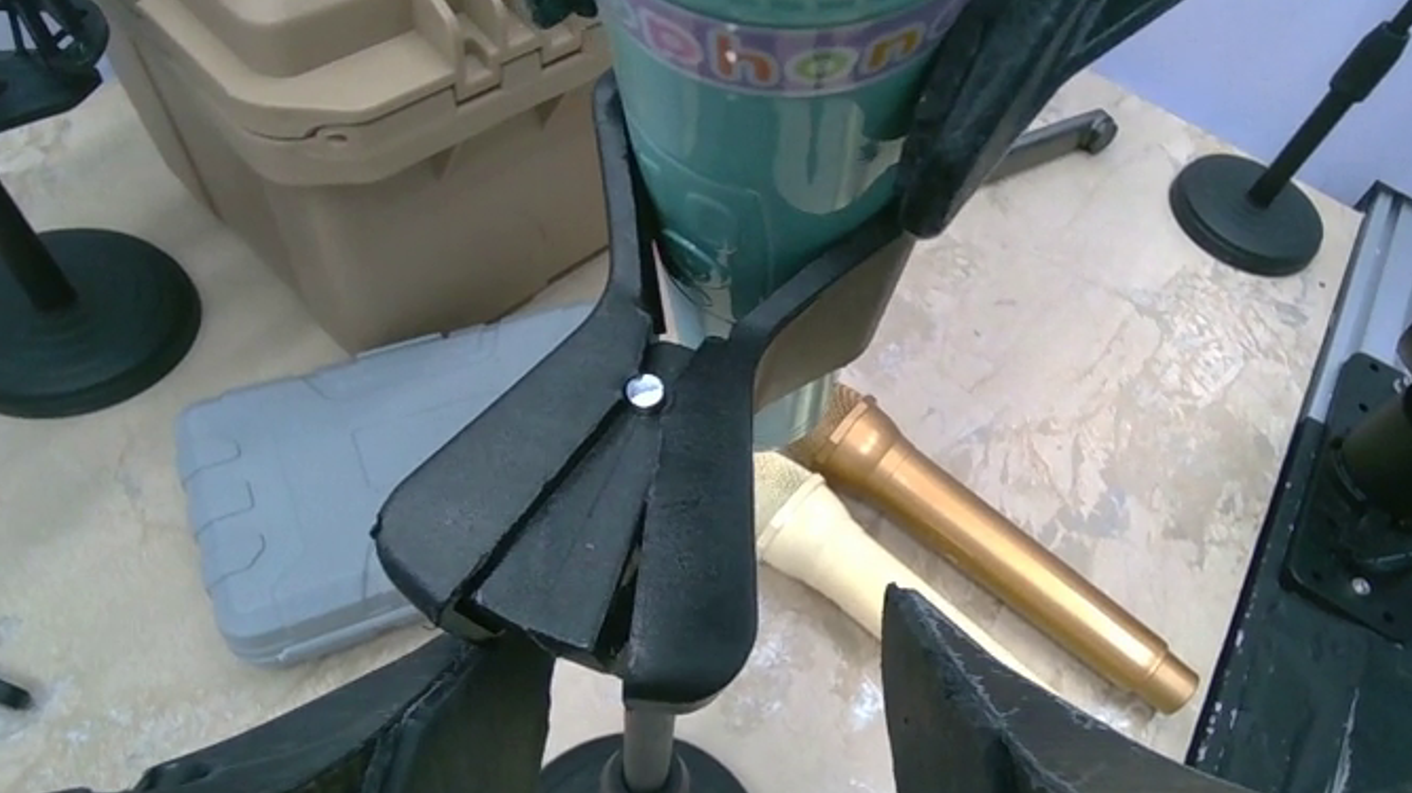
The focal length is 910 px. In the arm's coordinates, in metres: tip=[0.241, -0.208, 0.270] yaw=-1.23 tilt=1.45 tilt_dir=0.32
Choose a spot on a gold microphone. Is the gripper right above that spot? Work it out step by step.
Gold microphone: at (857, 449)
Going straight down, the gripper lands at: (719, 607)
Gap right in the image ≈ 0.082 m
Gap up in the image ≈ 0.189 m
Image right, in the arm's axes = (cos(yaw), sin(yaw)) = (cos(-1.23), sin(-1.23)) = (0.334, -0.942)
Image up, in the arm's axes = (-sin(yaw), cos(yaw)) = (0.942, 0.334)
Move = gap right × image right + gap up × image up = 0.082 × (0.334, -0.942) + 0.189 × (0.942, 0.334) = (0.205, -0.014) m
Target = tip + move = (0.241, -0.208) + (0.205, -0.014) = (0.446, -0.222) m
Length of the move = √(0.205² + (-0.014)²) = 0.205 m
Lined up (within 0.02 m)? 0.205 ≥ 0.02, so no
